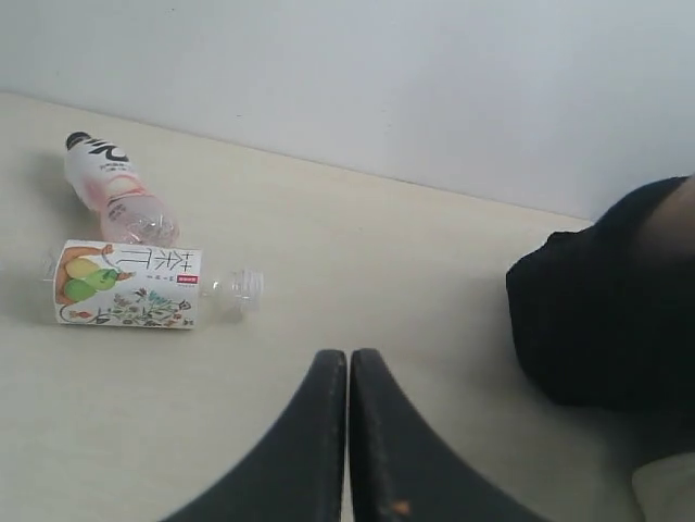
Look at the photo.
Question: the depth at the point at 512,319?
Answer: 0.586 metres.

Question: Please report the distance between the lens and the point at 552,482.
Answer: 0.447 metres.

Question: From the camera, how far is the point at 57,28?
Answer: 0.677 metres.

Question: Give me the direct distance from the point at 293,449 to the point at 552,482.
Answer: 0.445 metres.

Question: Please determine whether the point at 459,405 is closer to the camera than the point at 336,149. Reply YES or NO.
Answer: YES.

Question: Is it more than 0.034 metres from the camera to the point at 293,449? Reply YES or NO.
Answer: YES.

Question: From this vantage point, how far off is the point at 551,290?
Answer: 0.498 metres.

